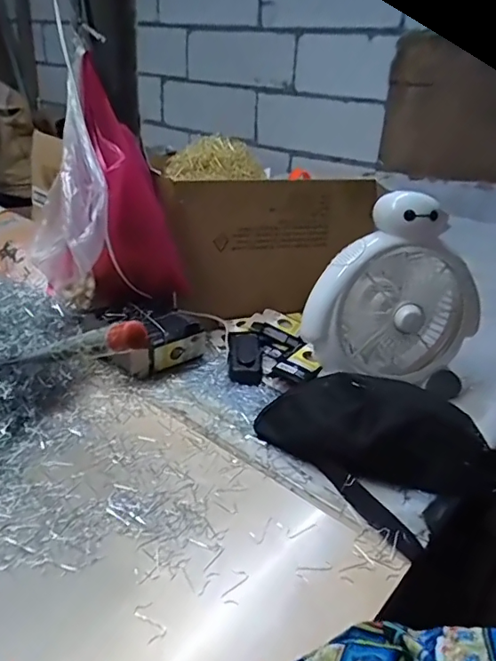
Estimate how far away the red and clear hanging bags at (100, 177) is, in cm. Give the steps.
Opposite edges: (84, 51), (167, 297)
Physical size ≈ 36.9 cm
Size in the image = √((167 - 84)² + (297 - 51)²) = 260 px
Focal length ≈ 520 px
Distance from the camera = focal length × physical size / size in the image = 520 × 36.9 / 260 = 73.8 cm
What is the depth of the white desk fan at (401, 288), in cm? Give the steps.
Opposite edges: (393, 191), (392, 379)
Physical size ≈ 26.4 cm
Size in the image = √((393 - 392)² + (379 - 191)²) = 188 px
Distance from the camera = focal length × physical size / size in the image = 520 × 26.4 / 188 = 73.0 cm
